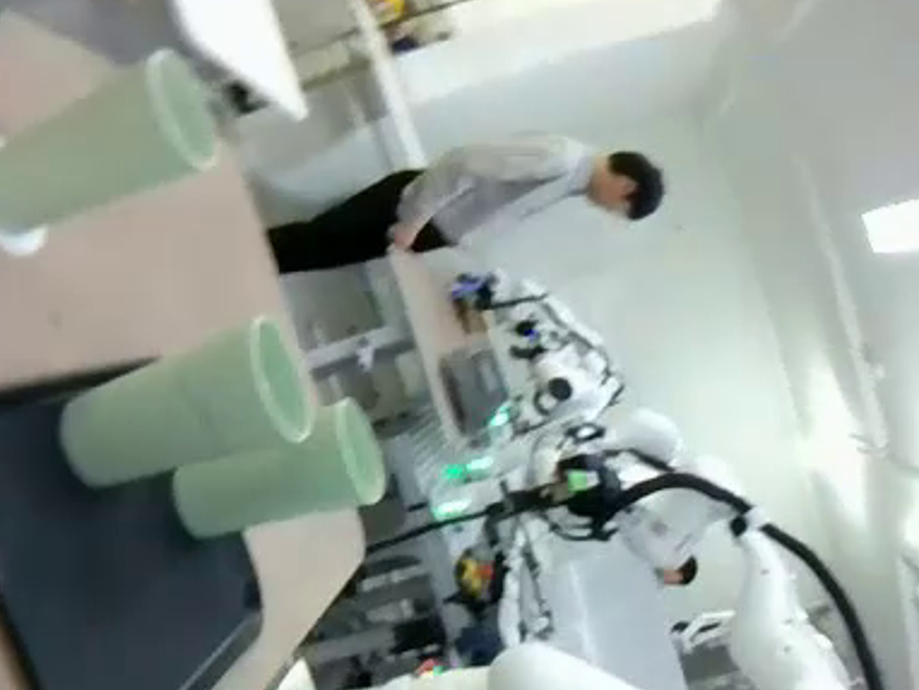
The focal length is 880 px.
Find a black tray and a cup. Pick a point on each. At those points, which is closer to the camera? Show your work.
Black tray: pixel (126, 614), depth ≈ 58.7 cm
Cup: pixel (227, 397), depth ≈ 53.2 cm
Depths: 53.2 < 58.7
Closer to the camera: cup
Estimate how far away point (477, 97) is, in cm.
388.5
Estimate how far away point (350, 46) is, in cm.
360.7
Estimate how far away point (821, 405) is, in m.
4.575
